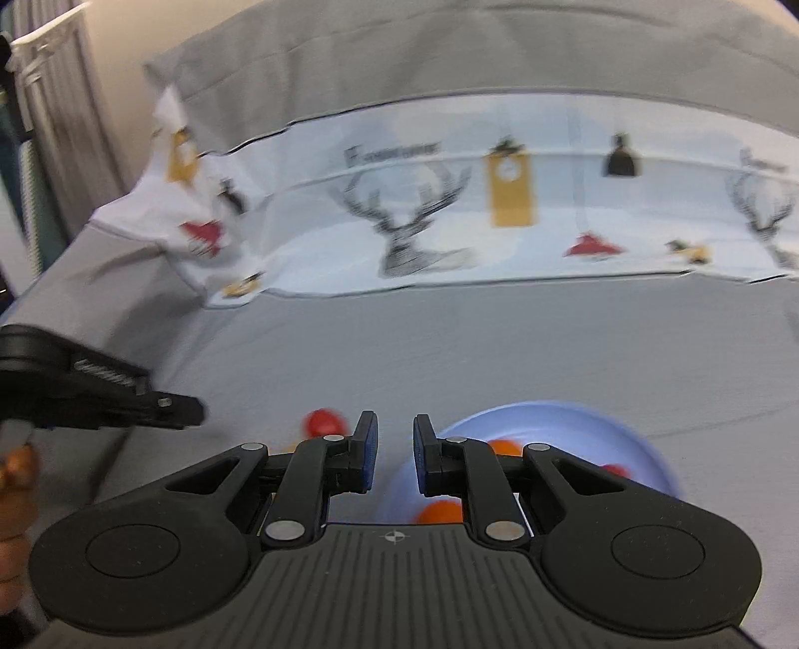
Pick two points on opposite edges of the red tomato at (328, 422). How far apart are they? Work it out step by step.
Real span ≈ 3.4 cm
Endpoints: (303, 424), (345, 421)
Span in pixels = √((345 - 303)² + (424 - 421)²) = 42 px
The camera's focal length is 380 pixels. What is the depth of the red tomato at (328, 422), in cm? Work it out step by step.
Depth = focal length · real span / span in pixels = 380 · 3.4 / 42 = 30.8 cm
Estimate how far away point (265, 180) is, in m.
0.515
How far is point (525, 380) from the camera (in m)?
0.306
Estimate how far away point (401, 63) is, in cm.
41.1
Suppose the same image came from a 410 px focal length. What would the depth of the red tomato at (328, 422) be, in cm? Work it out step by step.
Depth = focal length · real span / span in pixels = 410 · 3.4 / 42 = 33.2 cm
